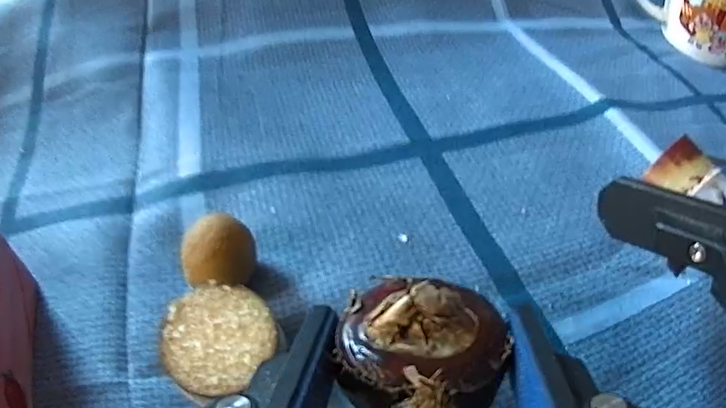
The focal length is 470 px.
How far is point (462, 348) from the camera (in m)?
0.100
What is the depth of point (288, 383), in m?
0.084
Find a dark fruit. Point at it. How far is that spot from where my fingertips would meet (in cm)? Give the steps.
Where the fingertips would meet: at (419, 320), depth ~ 13.1 cm
Dark fruit: at (423, 350), depth ~ 9.9 cm
Forward = object depth - fingertip depth = 9.9 - 13.1 = -3.2 cm
Right of the fingertips ~ 0.1 cm
Down from the fingertips ~ -0.2 cm
Total distance = sqrt(forward**2 + right**2 + down**2) = sqrt((-3.2)**2 + 0.1**2 + (-0.2)**2) = 3.2 cm
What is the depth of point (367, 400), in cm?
9.7
